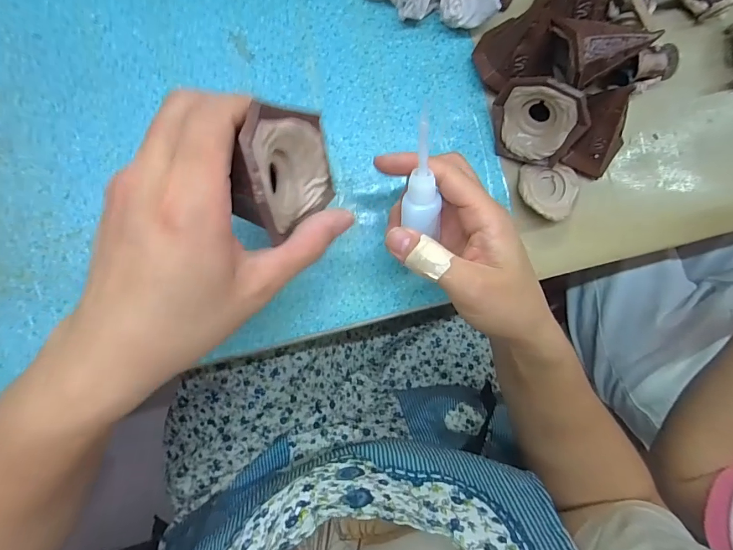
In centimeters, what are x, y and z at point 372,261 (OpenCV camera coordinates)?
(0.5, -1.1, 30.7)

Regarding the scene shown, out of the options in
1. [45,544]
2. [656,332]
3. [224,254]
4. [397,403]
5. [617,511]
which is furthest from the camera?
[656,332]

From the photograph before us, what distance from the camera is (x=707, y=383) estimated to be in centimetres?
35.2

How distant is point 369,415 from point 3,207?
0.342 meters

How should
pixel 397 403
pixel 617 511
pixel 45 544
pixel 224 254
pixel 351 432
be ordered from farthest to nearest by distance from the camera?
pixel 397 403 → pixel 351 432 → pixel 617 511 → pixel 45 544 → pixel 224 254

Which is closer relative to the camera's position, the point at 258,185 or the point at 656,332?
the point at 258,185

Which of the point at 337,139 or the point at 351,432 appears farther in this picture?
the point at 351,432

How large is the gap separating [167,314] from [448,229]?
0.581 ft

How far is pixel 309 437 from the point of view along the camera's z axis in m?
0.390

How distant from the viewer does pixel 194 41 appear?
296 millimetres

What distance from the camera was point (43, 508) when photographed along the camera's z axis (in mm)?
201

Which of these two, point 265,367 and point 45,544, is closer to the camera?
point 45,544

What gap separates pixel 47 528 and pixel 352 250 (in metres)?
0.232

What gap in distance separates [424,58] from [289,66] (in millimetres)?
105

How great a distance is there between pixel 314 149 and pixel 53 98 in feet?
0.720

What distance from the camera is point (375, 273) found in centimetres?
30.9

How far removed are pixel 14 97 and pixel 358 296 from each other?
28.0cm

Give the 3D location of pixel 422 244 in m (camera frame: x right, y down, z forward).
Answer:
(0.032, -0.017, 0.227)

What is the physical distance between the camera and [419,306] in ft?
1.023

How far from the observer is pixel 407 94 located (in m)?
0.312

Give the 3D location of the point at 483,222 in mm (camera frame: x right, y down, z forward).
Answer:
(67, -30, 228)

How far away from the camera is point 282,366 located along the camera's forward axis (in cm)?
40.1

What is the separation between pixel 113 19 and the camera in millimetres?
291
